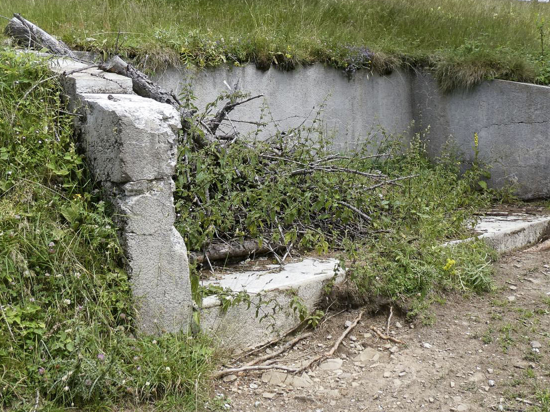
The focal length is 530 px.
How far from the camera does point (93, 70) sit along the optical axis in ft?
12.8

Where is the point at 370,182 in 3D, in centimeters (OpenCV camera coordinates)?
(96, -24, 529)

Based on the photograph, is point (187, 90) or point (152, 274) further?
point (187, 90)

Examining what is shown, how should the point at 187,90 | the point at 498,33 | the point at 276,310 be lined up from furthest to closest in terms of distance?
the point at 498,33, the point at 187,90, the point at 276,310

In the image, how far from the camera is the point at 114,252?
3061mm

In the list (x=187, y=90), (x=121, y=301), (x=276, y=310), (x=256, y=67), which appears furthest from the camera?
(x=256, y=67)

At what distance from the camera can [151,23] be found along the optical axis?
18.6 ft

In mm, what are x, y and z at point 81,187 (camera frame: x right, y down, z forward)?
(-1174, -122, 3273)

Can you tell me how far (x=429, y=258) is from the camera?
4.13m

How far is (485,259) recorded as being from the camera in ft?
14.6

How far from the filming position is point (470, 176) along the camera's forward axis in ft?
20.7

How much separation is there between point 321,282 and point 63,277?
5.64 feet

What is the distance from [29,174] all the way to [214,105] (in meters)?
1.84

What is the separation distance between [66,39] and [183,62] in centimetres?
110

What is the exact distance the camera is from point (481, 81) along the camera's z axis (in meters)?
6.54

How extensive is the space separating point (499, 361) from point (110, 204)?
2.52 meters

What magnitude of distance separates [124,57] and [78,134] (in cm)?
189

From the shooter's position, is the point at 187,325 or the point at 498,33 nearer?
the point at 187,325

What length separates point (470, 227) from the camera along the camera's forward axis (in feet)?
16.6

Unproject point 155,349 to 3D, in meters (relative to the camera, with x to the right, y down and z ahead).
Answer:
(-0.64, 0.76, 2.96)

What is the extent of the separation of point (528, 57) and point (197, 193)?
530 centimetres

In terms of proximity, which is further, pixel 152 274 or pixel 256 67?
pixel 256 67

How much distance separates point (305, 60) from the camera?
20.4 feet
